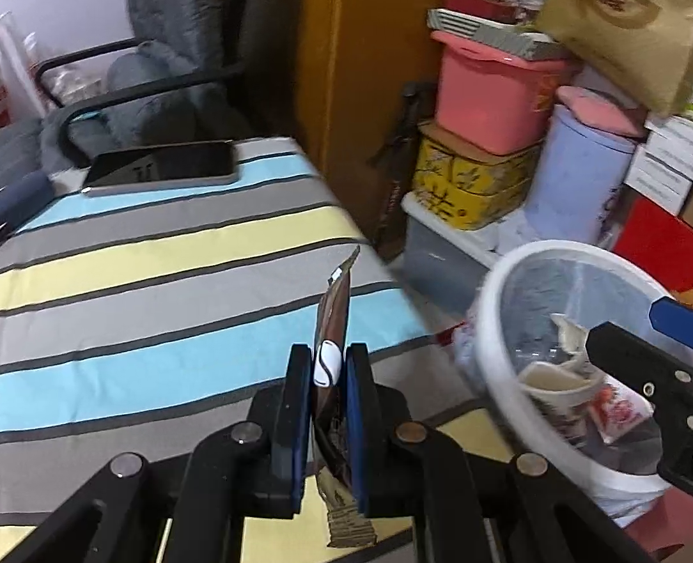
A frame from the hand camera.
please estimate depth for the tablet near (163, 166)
34.7 cm
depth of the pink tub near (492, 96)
61.5 cm
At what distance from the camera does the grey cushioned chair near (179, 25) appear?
41.7 cm
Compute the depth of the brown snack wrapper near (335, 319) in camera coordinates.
11.9 cm
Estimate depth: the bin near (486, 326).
24.9 cm
